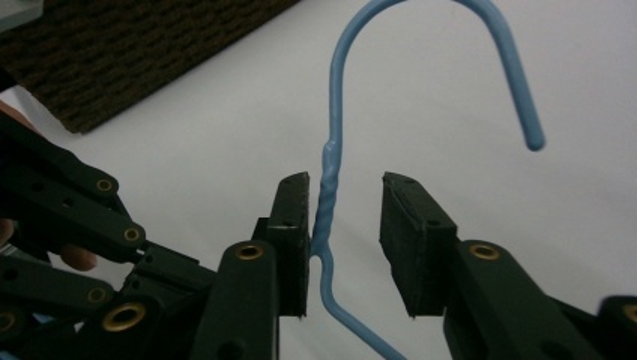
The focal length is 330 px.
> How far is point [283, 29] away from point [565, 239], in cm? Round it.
~32 cm
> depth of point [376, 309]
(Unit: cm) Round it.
~17 cm
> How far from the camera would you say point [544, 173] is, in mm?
~195 mm
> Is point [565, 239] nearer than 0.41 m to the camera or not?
yes
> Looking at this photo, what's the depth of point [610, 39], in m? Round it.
~0.25 m
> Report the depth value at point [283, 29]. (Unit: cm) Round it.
~35 cm
